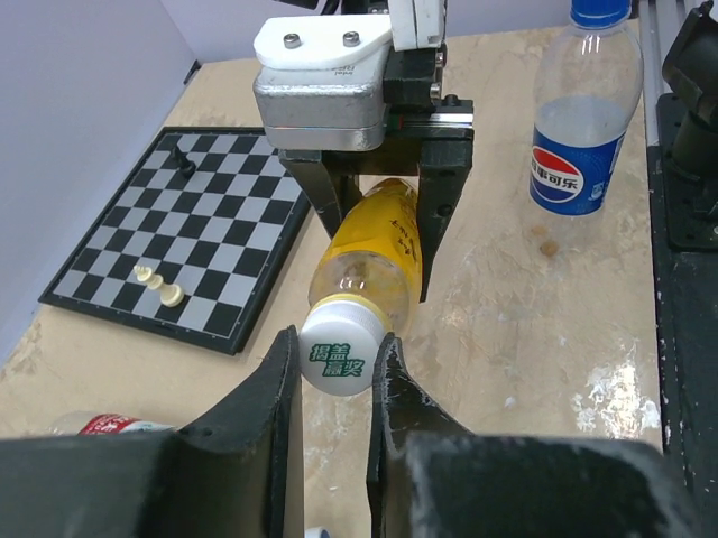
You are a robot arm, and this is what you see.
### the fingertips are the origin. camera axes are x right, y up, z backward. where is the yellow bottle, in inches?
(0.3, 0.7, -0.7)

